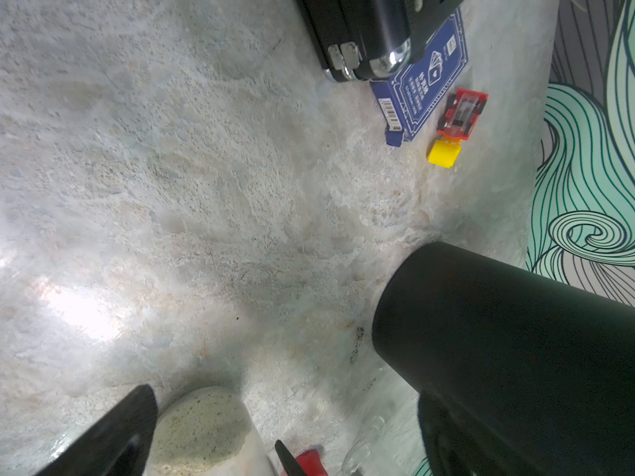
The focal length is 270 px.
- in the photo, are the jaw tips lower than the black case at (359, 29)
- Yes
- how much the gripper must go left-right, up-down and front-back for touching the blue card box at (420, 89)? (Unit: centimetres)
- Right 11.0cm, up 9.5cm, forward 18.7cm
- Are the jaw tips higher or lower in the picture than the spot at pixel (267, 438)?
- Higher
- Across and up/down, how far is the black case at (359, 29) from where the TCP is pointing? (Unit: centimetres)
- Right 4.0cm, up 12.0cm
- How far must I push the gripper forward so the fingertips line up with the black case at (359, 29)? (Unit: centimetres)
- 11.7cm
